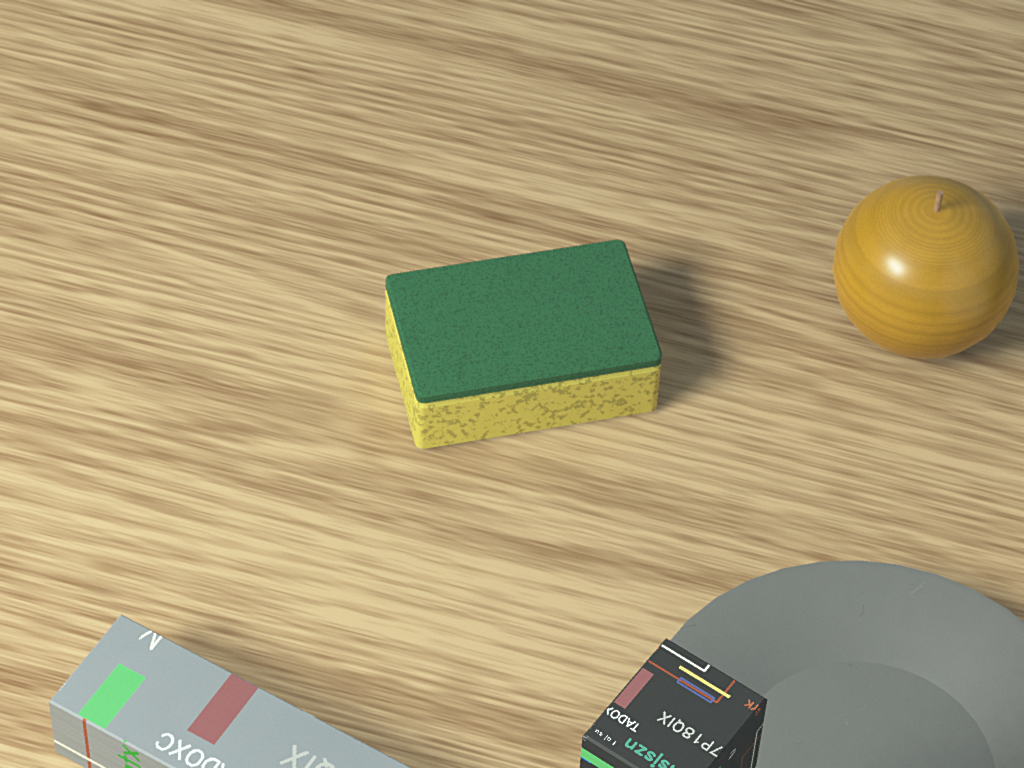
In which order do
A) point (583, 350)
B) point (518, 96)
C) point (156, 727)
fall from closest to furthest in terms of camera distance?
1. point (156, 727)
2. point (583, 350)
3. point (518, 96)

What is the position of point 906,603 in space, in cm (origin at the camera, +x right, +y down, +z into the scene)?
(15.0, 8.4, 124.9)

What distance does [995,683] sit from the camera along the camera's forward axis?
1.231 meters

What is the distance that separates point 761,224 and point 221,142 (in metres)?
0.234

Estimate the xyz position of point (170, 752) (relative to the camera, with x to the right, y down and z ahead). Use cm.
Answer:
(-12.2, 13.2, 117.1)

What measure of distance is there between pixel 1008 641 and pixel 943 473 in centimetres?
9.3

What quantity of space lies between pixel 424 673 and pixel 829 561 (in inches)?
6.34

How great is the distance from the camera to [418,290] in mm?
1310

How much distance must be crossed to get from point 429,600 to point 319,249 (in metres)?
0.184

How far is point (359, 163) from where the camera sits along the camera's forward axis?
1.401 meters

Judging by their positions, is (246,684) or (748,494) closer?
(246,684)

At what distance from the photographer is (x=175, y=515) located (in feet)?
4.202

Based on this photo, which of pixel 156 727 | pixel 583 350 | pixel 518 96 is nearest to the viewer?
pixel 156 727

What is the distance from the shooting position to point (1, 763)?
120.7 centimetres

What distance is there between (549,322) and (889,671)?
195 millimetres

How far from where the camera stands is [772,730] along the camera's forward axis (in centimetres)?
122.2

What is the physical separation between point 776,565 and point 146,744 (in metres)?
0.262

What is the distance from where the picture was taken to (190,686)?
1.189m

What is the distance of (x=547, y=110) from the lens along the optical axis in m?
1.424

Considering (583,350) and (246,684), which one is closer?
(246,684)

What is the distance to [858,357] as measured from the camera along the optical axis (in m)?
1.342

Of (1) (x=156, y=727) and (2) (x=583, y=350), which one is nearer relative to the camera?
(1) (x=156, y=727)

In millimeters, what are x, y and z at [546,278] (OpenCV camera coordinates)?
(14, -42, 1316)
